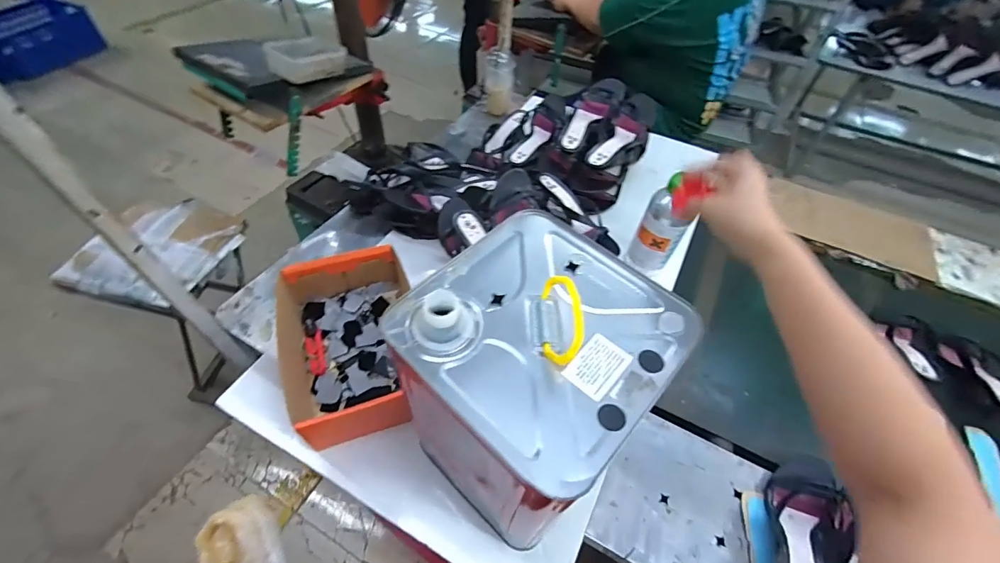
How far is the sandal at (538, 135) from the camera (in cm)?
110.0
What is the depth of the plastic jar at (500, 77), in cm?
128.2
